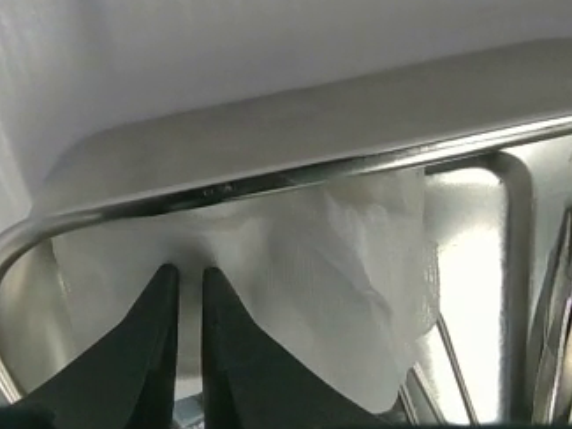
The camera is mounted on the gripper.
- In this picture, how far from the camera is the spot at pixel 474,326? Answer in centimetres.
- Approximately 20.1 centimetres.
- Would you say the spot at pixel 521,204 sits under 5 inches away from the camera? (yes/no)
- no
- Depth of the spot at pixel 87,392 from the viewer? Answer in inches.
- It's 3.2 inches away.
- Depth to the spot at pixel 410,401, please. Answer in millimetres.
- 208 millimetres from the camera.
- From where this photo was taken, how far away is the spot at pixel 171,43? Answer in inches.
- Its depth is about 5.8 inches.
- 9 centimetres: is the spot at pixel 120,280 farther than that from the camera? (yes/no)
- yes
